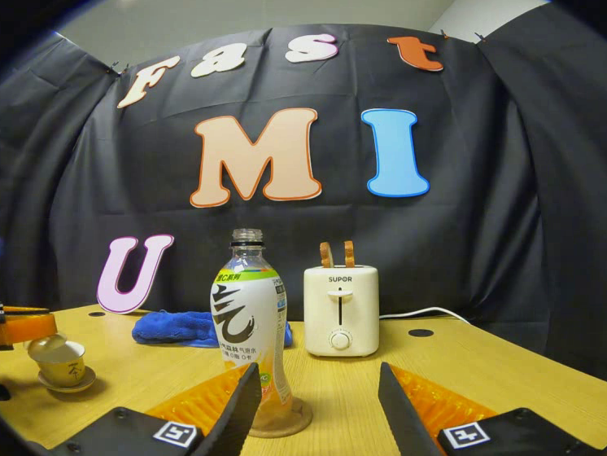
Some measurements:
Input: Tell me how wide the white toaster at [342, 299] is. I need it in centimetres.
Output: 12.1 centimetres
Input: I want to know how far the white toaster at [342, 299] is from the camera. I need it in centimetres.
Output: 39.5 centimetres
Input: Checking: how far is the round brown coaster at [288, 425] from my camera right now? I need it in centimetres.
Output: 20.1 centimetres
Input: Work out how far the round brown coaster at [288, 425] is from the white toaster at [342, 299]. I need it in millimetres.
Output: 232 millimetres
